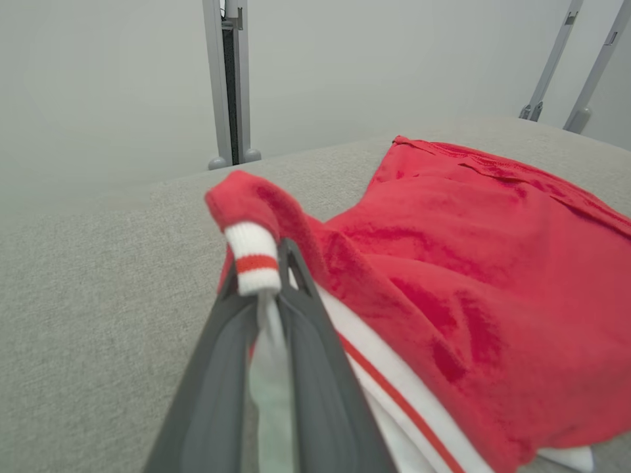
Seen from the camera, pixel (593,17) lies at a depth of 102.3cm.
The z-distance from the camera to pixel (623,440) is 16.3cm.
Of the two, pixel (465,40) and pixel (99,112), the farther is pixel (465,40).
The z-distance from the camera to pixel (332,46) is 69.9cm.
